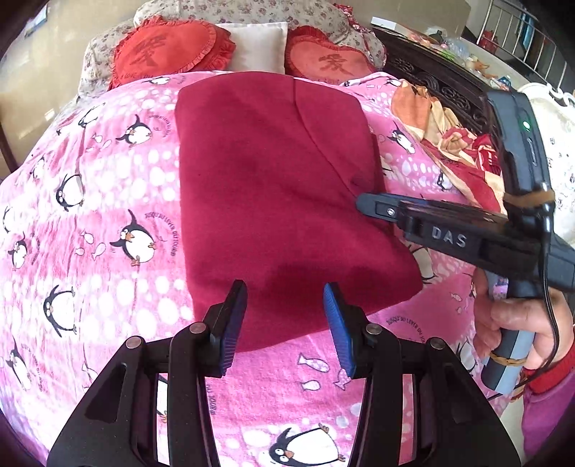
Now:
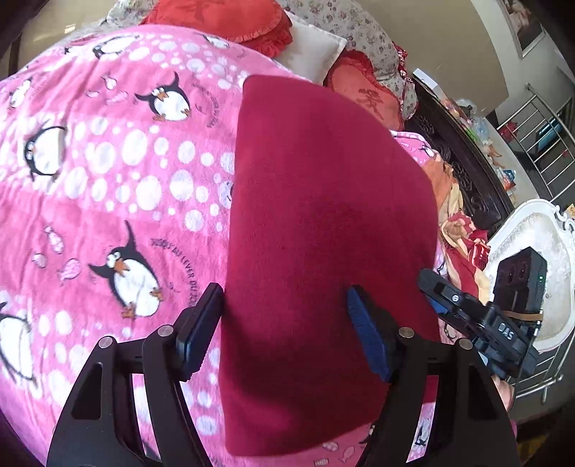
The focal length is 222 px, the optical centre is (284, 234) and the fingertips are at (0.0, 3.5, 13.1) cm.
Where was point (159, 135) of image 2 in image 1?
[134, 154]
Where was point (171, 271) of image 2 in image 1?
[160, 229]
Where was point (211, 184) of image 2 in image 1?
[174, 169]
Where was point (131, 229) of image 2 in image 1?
[132, 212]
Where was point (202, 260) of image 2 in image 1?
[178, 217]
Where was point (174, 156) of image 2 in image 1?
[146, 162]
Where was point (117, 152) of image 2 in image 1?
[114, 174]
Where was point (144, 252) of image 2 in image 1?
[142, 223]
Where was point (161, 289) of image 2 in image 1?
[155, 242]
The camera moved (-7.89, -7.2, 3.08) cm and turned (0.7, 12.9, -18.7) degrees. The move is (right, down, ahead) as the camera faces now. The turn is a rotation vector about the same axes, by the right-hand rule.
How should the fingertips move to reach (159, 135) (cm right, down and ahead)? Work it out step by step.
In image 1: (134, 154)
Lens distortion: too large to triangulate
Depth by eye ≈ 12.5 cm
Right of the camera ≈ -8.7 cm
Down from the camera ≈ -6.9 cm
Offset = (right, down, depth) − fingertips = (-8.7, -6.9, 12.5) − (0.0, 3.5, 13.1) = (-8.7, -10.4, -0.6) cm
Between the fingers? no
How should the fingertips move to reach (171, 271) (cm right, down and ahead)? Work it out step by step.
In image 1: (160, 229)
Lens distortion: too large to triangulate
Depth by eye ≈ 13.0 cm
Right of the camera ≈ -7.3 cm
Down from the camera ≈ 2.4 cm
Offset = (right, down, depth) − fingertips = (-7.3, 2.4, 13.0) − (0.0, 3.5, 13.1) = (-7.3, -1.1, -0.1) cm
Between the fingers? no
